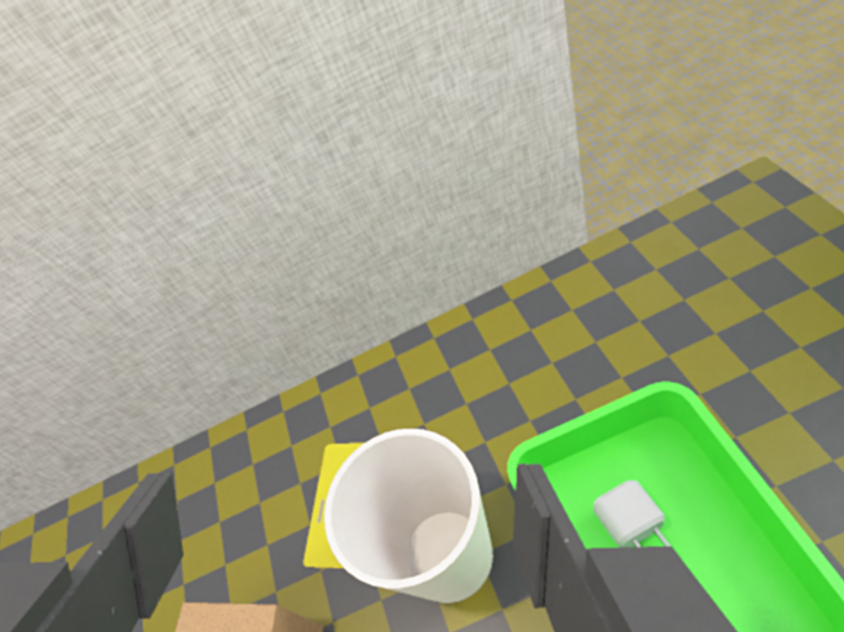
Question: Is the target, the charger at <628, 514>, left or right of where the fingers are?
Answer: right

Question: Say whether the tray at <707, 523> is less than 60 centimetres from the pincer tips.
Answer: yes

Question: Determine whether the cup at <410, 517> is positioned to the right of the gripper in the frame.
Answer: yes

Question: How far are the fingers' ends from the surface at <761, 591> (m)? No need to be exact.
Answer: around 0.27 metres

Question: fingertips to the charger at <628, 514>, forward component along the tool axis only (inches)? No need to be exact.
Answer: around 6 inches

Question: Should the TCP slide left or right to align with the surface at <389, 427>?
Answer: right

